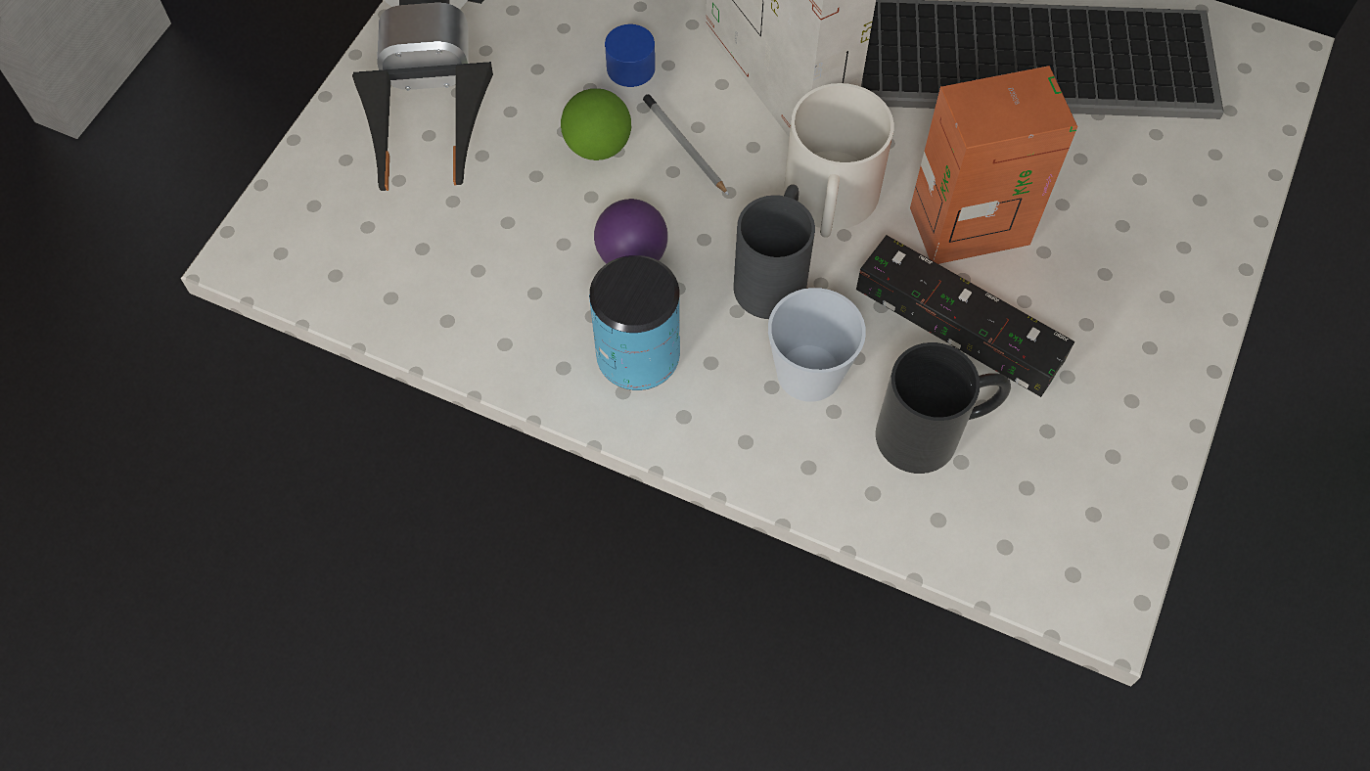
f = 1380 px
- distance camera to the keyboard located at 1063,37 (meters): 1.4
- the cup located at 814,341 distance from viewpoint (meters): 1.2
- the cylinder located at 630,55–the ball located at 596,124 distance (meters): 0.1
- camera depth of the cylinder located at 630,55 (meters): 1.3
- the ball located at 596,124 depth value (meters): 1.3
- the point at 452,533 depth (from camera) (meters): 2.2
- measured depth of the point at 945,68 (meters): 1.4
